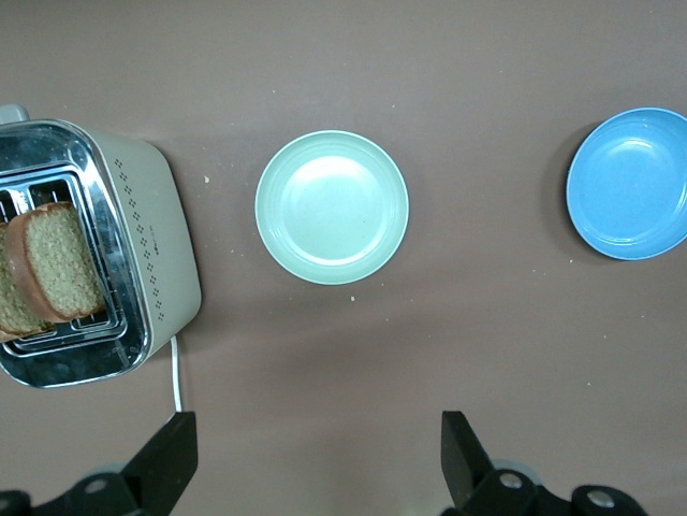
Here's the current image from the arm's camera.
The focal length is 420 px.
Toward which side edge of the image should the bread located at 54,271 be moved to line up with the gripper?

Right.

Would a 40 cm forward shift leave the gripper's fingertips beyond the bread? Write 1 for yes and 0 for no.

1

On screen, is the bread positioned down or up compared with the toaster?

Down.

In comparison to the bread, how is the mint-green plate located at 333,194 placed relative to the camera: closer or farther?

Farther.

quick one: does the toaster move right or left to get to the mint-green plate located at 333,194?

Right.

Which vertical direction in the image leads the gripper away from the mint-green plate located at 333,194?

Down.

